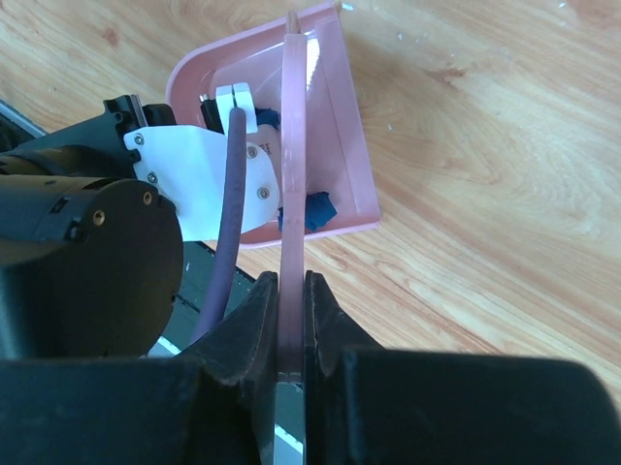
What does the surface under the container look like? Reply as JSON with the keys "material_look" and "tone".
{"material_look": "wood grain", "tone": "light"}
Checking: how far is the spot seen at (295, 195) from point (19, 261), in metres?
approximately 0.074 m
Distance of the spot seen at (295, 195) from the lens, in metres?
approximately 0.128 m
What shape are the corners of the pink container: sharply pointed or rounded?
The corners of the pink container are rounded.
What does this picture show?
A robot's gripper is seen from above over a pink tray holding some dark blue pieces, on a light wood-grain surface.
